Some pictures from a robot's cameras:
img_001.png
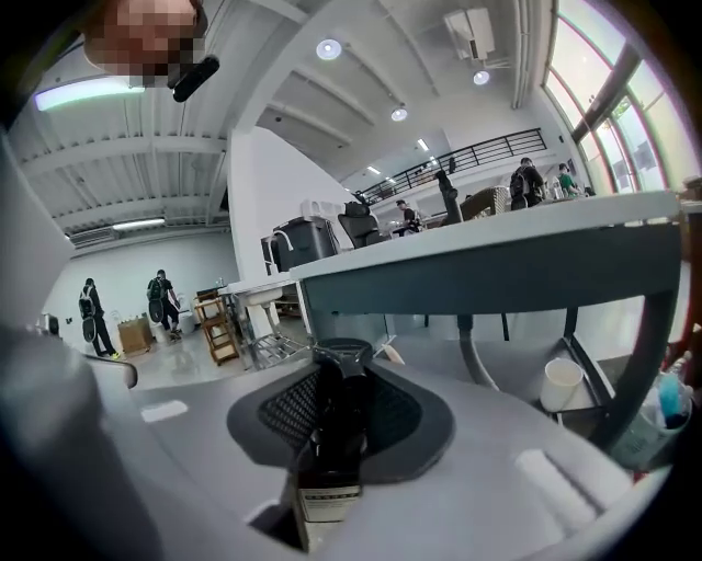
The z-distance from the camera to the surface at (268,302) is 1.1 m.
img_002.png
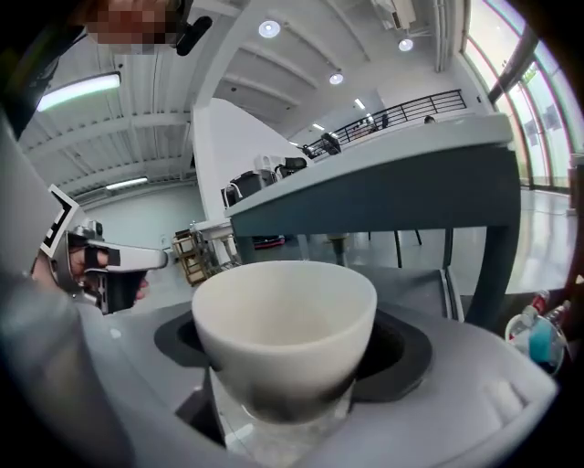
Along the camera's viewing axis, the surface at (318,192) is 0.2 m out.
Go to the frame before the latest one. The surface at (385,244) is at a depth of 0.2 m.
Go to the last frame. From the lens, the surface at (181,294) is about 1.5 m away.
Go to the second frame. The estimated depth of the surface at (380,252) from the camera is 0.9 m.
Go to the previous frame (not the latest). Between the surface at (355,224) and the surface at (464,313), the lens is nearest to the surface at (464,313).
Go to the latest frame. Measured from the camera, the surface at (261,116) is 5.7 m away.
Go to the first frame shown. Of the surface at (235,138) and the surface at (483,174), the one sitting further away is the surface at (483,174).
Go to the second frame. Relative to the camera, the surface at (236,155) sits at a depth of 2.8 m.
